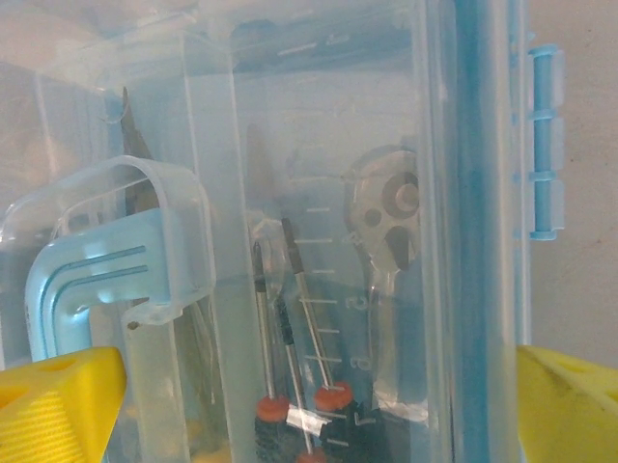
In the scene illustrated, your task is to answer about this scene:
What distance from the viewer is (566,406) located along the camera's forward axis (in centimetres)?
7.1

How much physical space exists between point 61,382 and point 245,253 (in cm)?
17.2

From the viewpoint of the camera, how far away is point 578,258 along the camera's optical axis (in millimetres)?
152

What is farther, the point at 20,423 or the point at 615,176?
the point at 615,176

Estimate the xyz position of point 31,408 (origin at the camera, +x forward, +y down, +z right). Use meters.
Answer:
(0.065, 0.031, -0.048)

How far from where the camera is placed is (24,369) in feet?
0.254

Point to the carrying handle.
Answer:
(98, 260)

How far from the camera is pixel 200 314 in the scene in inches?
9.26

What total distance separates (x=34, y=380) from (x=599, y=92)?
0.196m

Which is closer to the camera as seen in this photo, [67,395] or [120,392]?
[67,395]

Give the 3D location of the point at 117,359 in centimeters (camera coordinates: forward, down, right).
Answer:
(9.2, 3.1, -4.7)

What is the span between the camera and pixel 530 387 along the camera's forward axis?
0.271 ft

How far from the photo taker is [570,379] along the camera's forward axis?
73 mm

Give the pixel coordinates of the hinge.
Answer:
(544,145)

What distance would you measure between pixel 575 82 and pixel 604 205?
0.049m

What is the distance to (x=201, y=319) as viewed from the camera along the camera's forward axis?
235 mm

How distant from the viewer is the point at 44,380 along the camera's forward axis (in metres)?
0.073

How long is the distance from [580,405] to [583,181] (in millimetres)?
112

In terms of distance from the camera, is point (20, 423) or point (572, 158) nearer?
point (20, 423)
